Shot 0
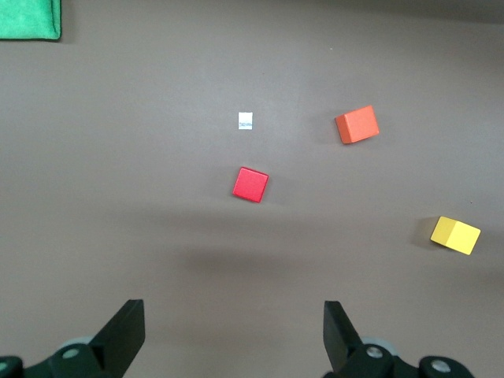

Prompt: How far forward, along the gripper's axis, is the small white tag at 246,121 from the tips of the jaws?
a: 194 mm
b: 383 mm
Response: b

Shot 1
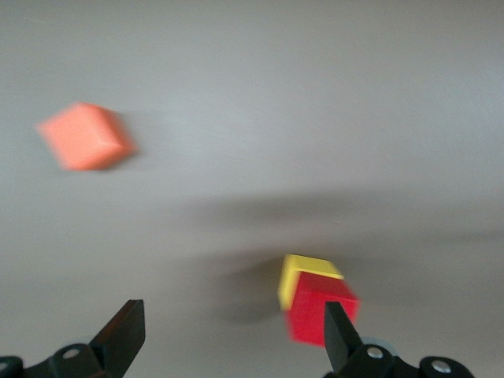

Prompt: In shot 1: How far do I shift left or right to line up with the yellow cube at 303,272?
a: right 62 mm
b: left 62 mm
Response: a

